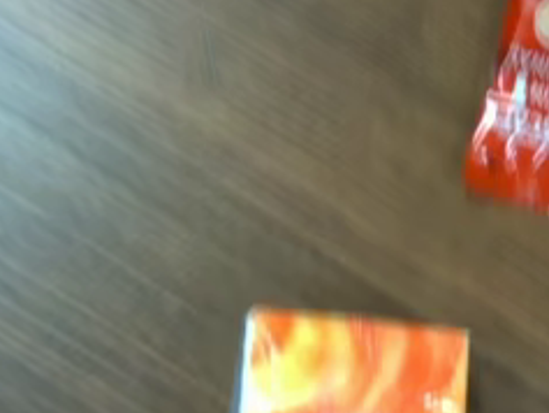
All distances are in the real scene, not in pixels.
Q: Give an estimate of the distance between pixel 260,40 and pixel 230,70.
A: 1.2 cm
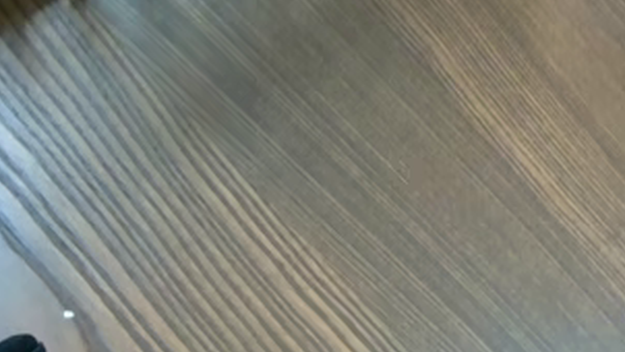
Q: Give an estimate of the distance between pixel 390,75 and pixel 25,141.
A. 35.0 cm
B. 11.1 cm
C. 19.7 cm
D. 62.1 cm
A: C
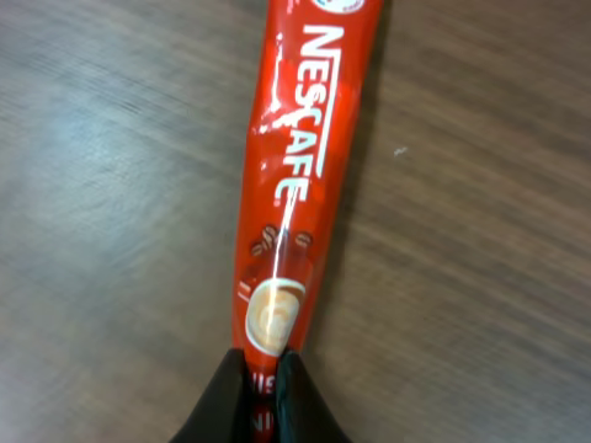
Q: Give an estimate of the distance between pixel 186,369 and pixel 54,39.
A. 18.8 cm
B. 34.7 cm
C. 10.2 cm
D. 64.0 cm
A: C
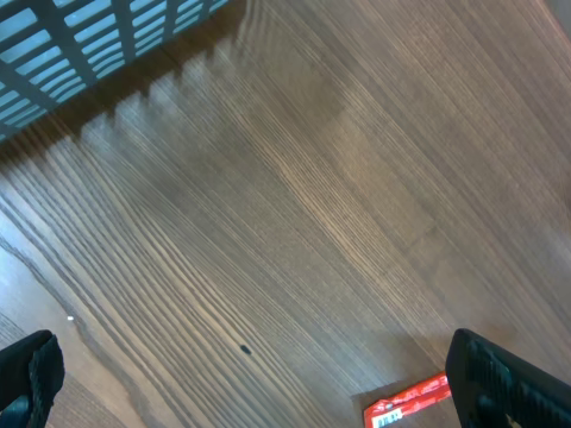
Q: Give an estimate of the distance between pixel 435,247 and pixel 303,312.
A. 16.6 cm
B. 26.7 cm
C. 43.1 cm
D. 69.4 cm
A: A
